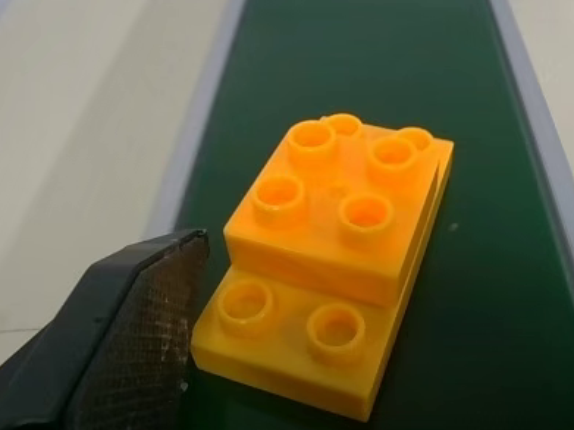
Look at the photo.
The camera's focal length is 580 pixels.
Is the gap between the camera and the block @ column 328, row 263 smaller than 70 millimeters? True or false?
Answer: False.
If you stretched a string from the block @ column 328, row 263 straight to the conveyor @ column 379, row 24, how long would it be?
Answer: 10.2 centimeters.
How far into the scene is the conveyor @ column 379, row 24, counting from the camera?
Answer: 17.0 centimeters.
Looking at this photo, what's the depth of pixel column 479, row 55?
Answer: 15.5 centimeters.
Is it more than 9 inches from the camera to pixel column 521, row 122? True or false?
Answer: False.
